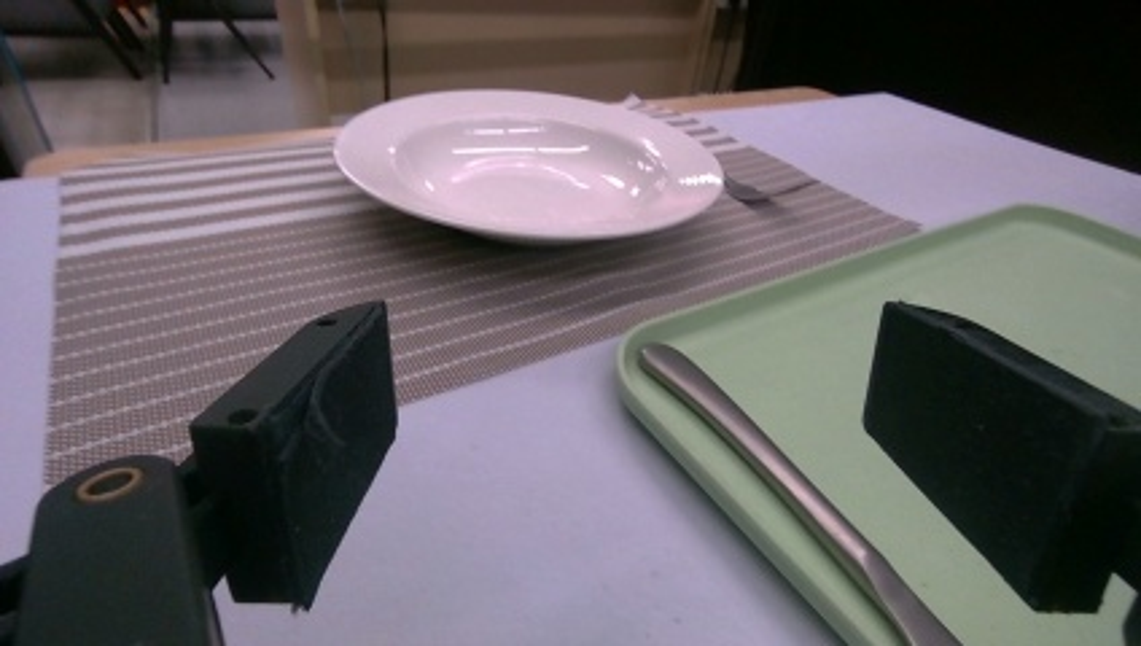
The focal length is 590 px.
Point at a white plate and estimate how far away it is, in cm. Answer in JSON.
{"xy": [526, 168], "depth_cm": 36.8}
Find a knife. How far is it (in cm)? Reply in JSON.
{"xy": [663, 362], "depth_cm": 22.4}
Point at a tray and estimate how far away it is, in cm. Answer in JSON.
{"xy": [1032, 270], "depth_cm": 33.4}
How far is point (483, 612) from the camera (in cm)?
15.1
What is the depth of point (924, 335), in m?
0.088
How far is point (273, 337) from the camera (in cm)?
22.7
